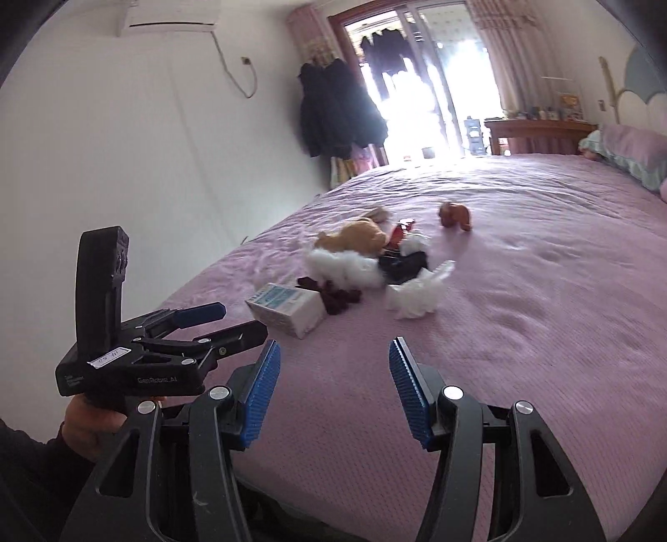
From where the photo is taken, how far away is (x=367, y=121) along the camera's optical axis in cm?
204.6

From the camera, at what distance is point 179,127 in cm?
114.9

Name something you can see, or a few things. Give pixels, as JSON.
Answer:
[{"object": "wall air conditioner", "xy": [173, 16]}]

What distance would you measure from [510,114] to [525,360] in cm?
242.9

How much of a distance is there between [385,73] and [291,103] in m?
1.277

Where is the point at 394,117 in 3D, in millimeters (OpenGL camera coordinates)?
(707, 1845, -2414)

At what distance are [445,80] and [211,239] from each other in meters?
2.541

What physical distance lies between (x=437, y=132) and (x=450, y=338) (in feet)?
8.943

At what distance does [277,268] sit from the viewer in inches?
20.48

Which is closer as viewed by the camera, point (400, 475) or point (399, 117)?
point (400, 475)

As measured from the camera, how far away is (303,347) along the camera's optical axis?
0.942 ft

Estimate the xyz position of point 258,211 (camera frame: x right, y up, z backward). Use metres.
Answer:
(-0.541, 0.506, -1.781)

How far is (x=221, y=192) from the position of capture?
4.905 ft

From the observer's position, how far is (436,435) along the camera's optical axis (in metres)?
0.060

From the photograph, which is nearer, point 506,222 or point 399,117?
point 506,222

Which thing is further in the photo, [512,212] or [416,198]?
[416,198]

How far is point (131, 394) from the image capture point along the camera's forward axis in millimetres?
107

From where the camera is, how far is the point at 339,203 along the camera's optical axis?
87.2 centimetres
